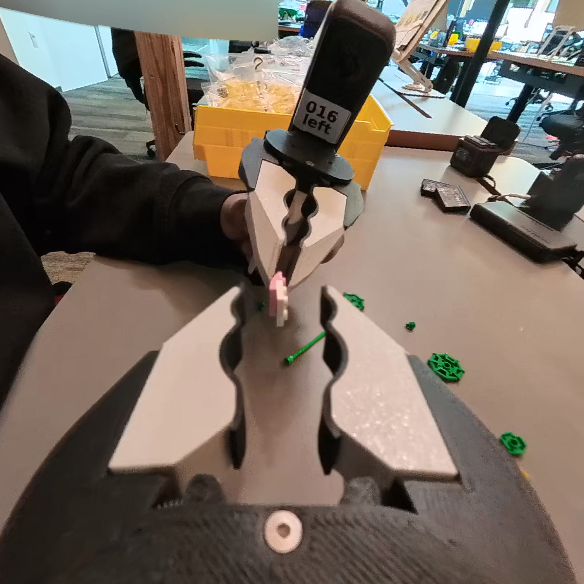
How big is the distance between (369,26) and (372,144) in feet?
1.000

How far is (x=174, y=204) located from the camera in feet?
1.085

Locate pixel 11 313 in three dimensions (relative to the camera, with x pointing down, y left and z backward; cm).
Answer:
(1.8, 22.2, -24.1)

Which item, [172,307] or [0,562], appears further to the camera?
[172,307]

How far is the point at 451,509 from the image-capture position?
0.054 metres

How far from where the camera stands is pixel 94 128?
9.560ft

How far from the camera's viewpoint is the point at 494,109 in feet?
15.097

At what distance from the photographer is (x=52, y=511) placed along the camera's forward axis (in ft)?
0.169

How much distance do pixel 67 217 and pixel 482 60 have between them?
1655mm

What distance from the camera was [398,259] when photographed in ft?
1.292

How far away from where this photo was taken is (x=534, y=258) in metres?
0.417

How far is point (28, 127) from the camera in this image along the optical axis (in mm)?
312

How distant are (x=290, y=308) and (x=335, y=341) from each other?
21.0cm

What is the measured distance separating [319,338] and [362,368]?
194mm

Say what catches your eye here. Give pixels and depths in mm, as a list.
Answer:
- grey table [436,266]: 390 mm

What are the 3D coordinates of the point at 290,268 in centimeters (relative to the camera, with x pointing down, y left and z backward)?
(-1.1, 0.1, -16.2)

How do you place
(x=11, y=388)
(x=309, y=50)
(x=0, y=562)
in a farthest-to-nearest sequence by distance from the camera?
(x=309, y=50) → (x=11, y=388) → (x=0, y=562)

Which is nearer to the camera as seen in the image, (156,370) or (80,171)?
(156,370)
